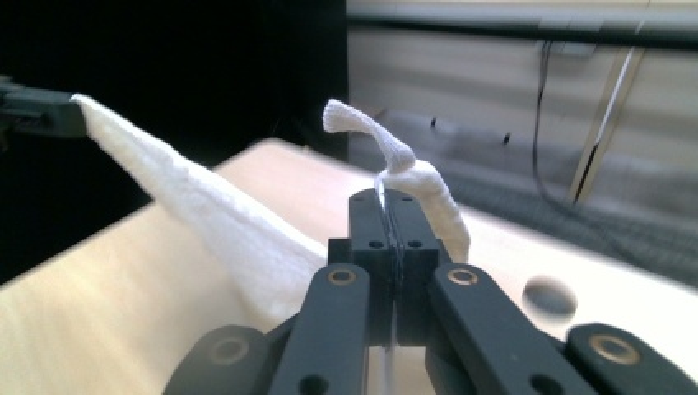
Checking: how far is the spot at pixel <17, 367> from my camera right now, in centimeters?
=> 37.2
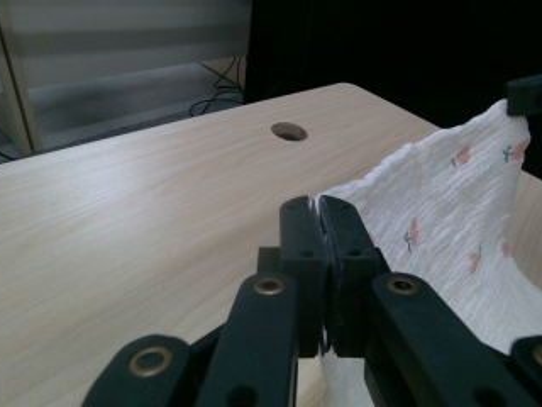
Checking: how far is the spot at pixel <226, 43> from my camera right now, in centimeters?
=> 182.2
